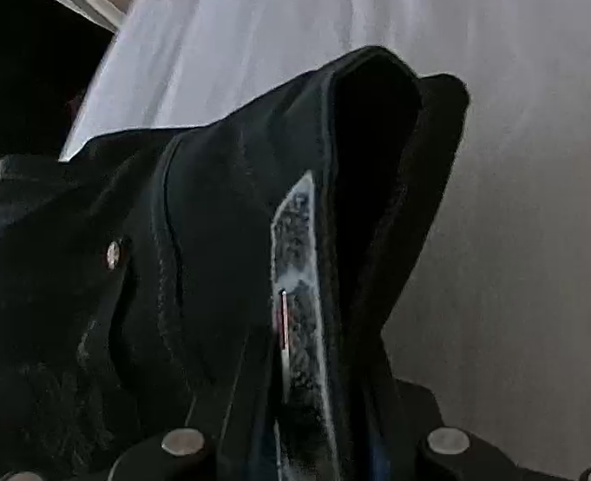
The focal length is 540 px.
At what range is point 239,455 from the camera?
0.079 metres

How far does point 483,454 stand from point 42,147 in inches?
38.54

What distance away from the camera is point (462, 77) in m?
0.241

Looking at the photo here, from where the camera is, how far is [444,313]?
201mm

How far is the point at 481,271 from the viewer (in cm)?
20.0

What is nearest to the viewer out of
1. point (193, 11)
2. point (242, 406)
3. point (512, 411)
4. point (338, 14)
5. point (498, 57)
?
point (242, 406)

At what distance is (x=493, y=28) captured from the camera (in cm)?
24.3

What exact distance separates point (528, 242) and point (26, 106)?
0.924 metres

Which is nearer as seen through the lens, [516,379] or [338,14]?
[516,379]

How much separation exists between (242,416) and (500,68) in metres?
0.210

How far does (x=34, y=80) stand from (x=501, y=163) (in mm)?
917

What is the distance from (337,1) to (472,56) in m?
0.117

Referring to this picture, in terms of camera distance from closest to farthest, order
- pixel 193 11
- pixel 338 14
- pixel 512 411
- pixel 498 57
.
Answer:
1. pixel 512 411
2. pixel 498 57
3. pixel 338 14
4. pixel 193 11

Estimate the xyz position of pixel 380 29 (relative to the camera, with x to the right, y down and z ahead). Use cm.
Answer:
(4.9, -12.0, 28.6)

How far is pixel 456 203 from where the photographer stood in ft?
0.715

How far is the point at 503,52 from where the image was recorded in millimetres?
233

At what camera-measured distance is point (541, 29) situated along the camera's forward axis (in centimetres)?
22.5

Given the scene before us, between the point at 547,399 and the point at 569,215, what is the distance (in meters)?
0.071

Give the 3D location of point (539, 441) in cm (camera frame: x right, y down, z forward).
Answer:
(8.3, 7.0, 16.1)

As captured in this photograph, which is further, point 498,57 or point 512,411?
point 498,57

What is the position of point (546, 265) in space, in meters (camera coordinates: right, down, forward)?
(0.094, 0.011, 0.185)

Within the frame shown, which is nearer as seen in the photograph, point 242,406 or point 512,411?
point 242,406

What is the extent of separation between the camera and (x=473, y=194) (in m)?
0.215
